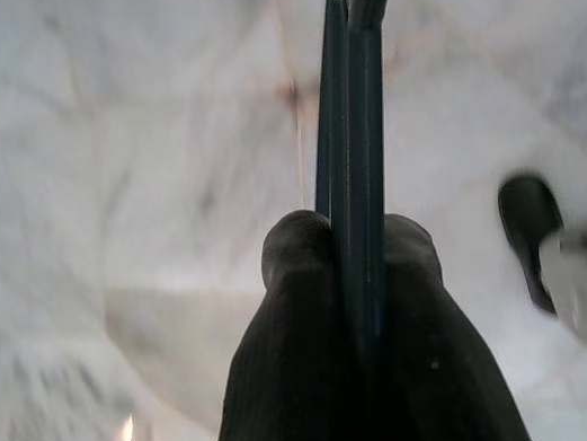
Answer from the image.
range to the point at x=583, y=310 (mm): 296
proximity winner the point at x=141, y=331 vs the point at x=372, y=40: point at x=372, y=40
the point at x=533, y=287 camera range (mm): 574
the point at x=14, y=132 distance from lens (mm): 864
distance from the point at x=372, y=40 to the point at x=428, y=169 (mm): 578
